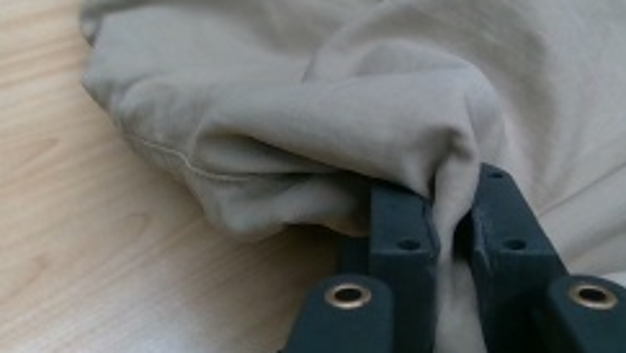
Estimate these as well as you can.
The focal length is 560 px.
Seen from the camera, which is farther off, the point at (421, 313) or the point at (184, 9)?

the point at (184, 9)

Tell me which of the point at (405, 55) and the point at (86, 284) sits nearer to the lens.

the point at (405, 55)

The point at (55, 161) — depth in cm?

27.5 centimetres

